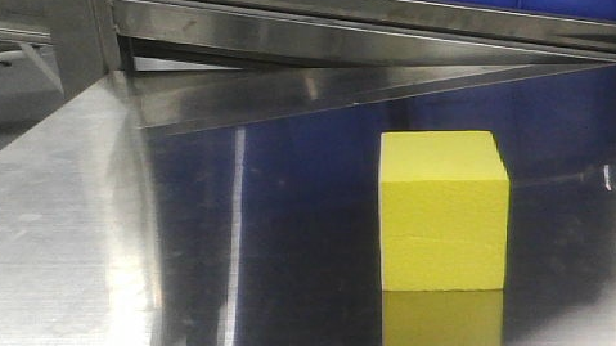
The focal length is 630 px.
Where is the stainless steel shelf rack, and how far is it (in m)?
(77, 41), 0.656 m
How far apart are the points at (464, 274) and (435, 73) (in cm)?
40.7
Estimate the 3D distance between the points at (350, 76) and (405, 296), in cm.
41.1
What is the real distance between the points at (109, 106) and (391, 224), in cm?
50.1
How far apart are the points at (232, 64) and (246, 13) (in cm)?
8.9
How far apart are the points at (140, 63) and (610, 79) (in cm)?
55.2
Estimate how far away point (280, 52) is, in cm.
67.1
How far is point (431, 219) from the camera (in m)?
0.29
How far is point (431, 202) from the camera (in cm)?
29.0
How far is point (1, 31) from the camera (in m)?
0.73
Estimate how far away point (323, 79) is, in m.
0.68
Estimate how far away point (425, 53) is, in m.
0.67
